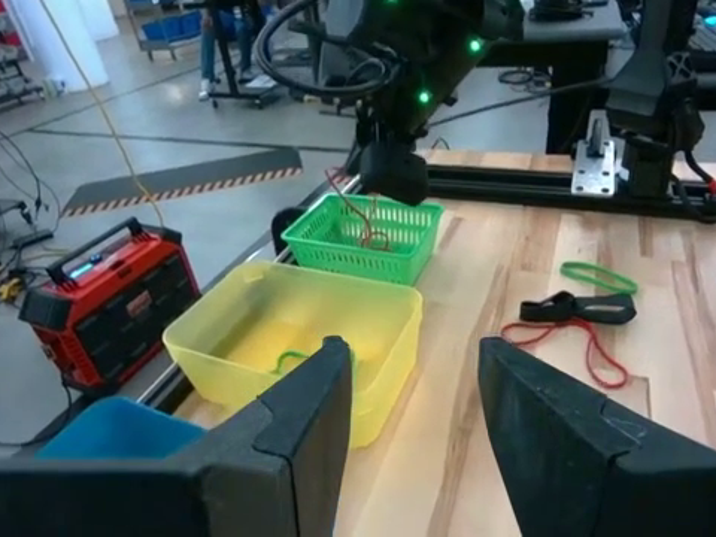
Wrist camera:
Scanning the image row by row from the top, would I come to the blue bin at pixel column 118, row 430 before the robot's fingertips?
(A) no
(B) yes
A
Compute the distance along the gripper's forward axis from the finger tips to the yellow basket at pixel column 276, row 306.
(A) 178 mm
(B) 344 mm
B
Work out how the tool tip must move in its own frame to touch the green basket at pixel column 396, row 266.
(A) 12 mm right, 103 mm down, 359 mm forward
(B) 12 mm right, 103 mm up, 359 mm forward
A
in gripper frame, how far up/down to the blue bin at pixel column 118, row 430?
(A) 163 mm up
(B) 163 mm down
B
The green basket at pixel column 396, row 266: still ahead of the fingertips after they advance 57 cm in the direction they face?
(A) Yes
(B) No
B
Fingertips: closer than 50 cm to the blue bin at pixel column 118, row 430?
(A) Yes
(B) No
A
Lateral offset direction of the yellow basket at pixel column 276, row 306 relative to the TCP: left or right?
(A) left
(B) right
A
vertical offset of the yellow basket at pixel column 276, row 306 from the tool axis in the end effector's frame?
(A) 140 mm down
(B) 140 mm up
A
